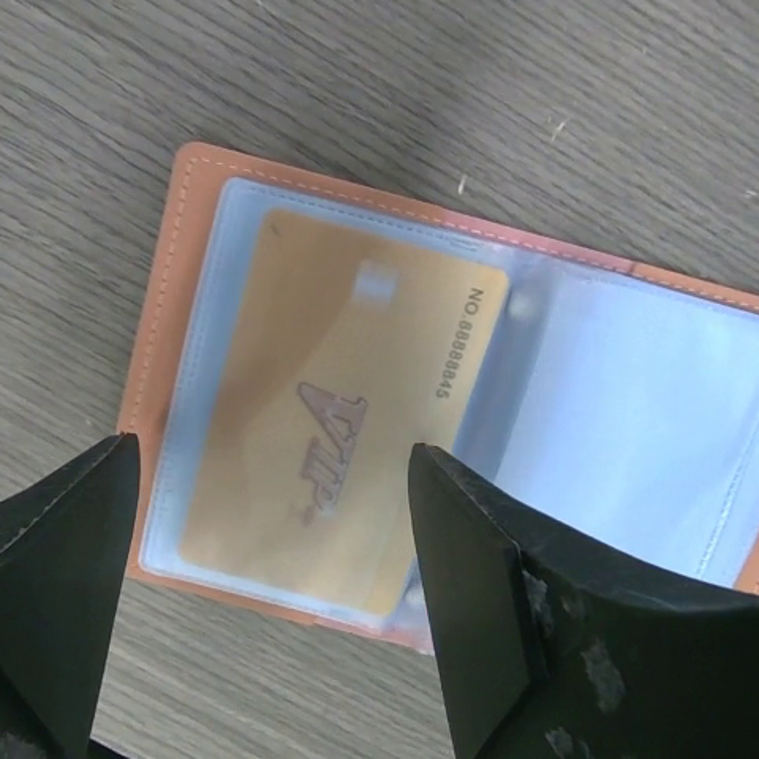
Distance from the claw tips to the card holder at (x=652, y=418) is estimated at 0.086 metres.
Distance from the claw tips to the gold credit card at (x=367, y=309) is estimated at 0.039 metres.
